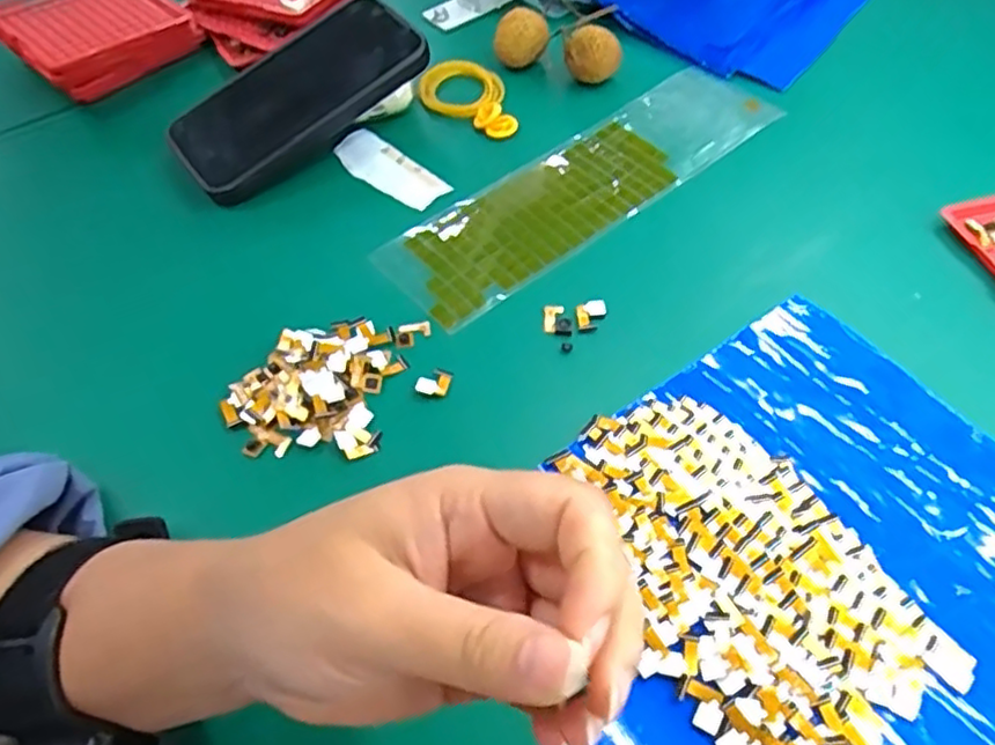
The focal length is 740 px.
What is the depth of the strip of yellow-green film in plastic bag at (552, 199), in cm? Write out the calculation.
Opposite edges: (409, 296), (740, 87)
Real size ≈ 23.5 cm
Size in the image = sqrt((740 - 409)^2 + (296 - 87)^2) = 391 px
Distance = focal length * real size / size in the image = 740 * 23.5 / 391 = 44.5 cm
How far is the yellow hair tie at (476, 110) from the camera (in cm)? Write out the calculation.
Opposite edges: (420, 77), (519, 123)
Real size ≈ 7.2 cm
Size in the image = sqrt((519 - 420)^2 + (123 - 77)^2) = 109 px
Distance = focal length * real size / size in the image = 740 * 7.2 / 109 = 48.9 cm
